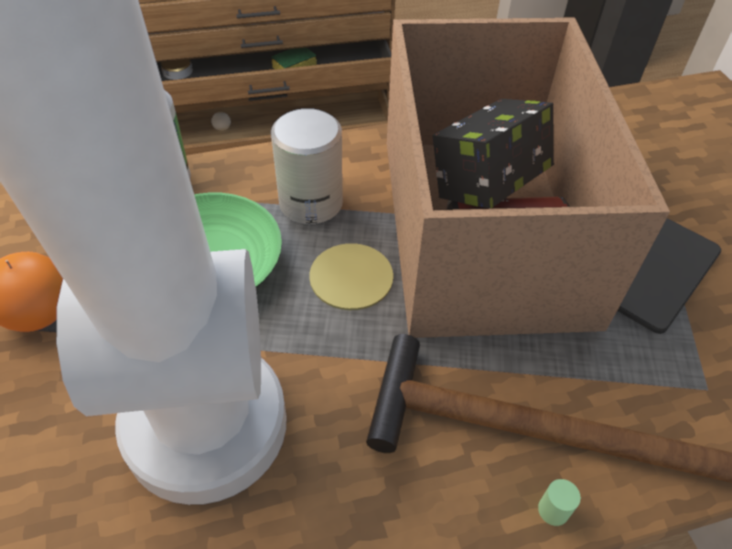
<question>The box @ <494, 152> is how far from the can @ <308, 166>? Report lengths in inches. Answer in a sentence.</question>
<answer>They're about 7.4 inches apart.</answer>
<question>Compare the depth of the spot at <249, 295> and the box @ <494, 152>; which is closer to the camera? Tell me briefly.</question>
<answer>Closer: the spot at <249, 295></answer>
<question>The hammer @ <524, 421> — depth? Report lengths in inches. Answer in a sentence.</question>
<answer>I'd estimate 22.3 inches.</answer>
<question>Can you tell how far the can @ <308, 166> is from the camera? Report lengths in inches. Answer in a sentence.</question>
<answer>The can @ <308, 166> sits about 26.4 inches away.</answer>
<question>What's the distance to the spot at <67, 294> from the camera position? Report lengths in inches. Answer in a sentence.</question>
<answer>Its depth is about 16.4 inches.</answer>
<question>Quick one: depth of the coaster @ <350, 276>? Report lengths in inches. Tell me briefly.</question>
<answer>Close to 27.2 inches.</answer>
